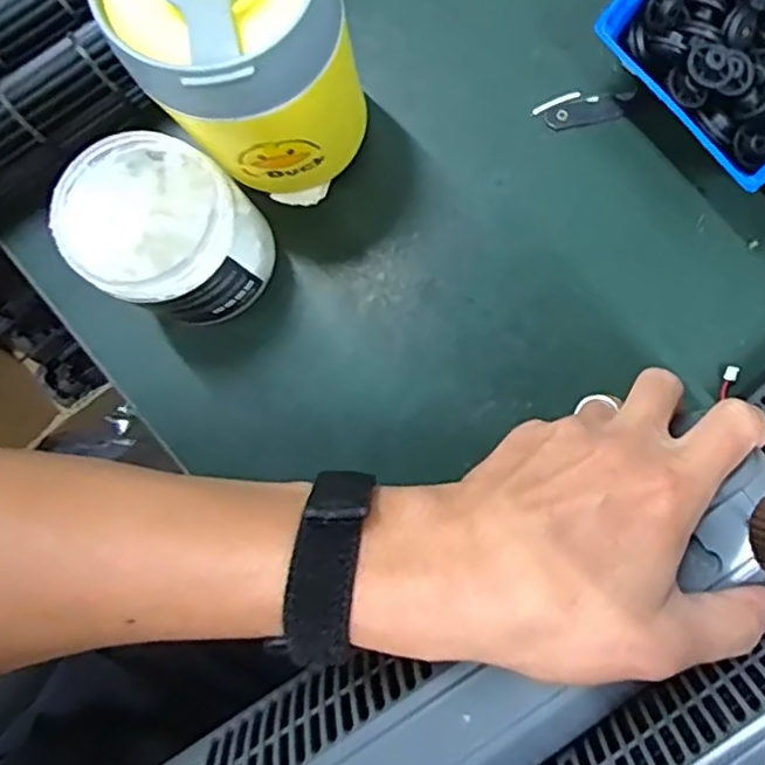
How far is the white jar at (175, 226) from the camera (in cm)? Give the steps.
Edge pixels: (49, 229), (272, 229)
Actual size ~ 10.8 cm
Apparent size = 272 - 49 = 223 px
Focal length ~ 680 px
Depth = focal length * actual size / apparent size = 680 * 10.8 / 223 = 32.9 cm
